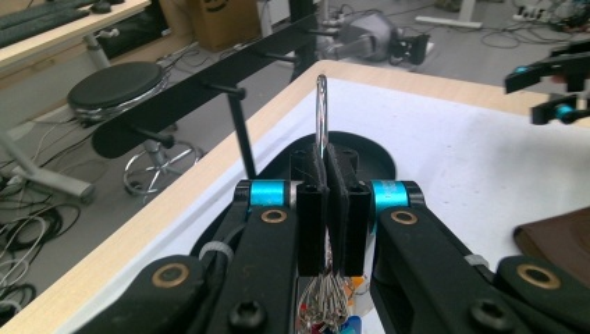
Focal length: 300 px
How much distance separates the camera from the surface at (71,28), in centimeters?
approx. 108.7 centimetres
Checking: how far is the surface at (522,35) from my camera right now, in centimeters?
approx. 207.1 centimetres
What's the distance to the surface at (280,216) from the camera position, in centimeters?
approx. 7.8 centimetres
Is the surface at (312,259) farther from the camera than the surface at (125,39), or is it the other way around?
the surface at (125,39)
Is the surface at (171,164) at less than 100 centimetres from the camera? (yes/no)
no
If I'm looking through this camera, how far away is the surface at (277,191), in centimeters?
approx. 9.1 centimetres
